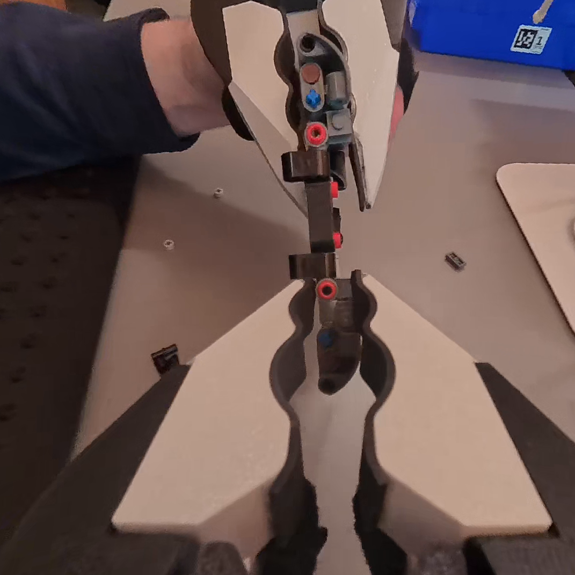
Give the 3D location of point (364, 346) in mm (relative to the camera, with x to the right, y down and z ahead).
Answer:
(20, 15, 104)

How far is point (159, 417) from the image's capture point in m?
0.082

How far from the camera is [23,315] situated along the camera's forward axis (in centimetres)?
27.8

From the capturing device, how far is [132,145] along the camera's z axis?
347mm

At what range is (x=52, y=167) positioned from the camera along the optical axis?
13.95 inches

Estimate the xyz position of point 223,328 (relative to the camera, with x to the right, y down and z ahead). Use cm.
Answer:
(-4.1, 3.0, 29.7)

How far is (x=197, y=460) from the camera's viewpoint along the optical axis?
2.86 inches

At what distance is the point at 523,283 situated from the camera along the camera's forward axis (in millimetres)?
326

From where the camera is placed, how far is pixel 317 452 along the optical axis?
24.2 centimetres

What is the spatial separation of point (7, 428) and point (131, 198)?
0.200 metres

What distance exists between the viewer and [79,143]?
341 mm

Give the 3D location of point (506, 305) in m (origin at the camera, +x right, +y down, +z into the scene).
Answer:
(0.168, 0.015, 0.311)

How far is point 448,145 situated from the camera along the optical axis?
1.452ft
